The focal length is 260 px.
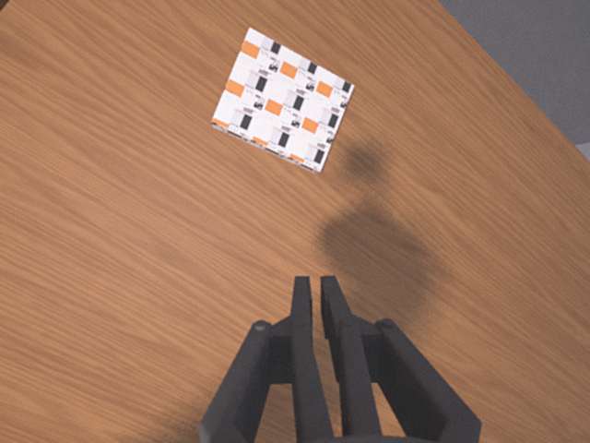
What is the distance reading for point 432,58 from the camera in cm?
42.8

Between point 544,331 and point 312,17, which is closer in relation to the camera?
point 312,17

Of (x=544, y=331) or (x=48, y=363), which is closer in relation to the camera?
(x=48, y=363)

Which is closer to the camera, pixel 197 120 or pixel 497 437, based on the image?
pixel 197 120

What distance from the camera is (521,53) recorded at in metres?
1.355

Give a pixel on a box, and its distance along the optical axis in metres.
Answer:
(282,102), 0.355 metres

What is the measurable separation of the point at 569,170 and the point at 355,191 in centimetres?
44.4

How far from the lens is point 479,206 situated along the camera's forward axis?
1.527 ft

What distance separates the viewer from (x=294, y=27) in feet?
1.241

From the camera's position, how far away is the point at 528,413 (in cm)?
52.0

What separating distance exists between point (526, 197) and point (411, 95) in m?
0.296

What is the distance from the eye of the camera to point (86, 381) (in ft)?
1.142

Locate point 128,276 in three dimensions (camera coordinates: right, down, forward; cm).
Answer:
(-22.2, 7.3, 35.2)

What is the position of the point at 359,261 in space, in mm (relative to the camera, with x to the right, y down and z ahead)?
(103, 64, 422)

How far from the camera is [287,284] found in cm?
39.9

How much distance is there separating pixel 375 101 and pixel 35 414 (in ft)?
2.094

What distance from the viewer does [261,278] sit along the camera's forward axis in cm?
39.0

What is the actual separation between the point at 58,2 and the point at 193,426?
582 millimetres
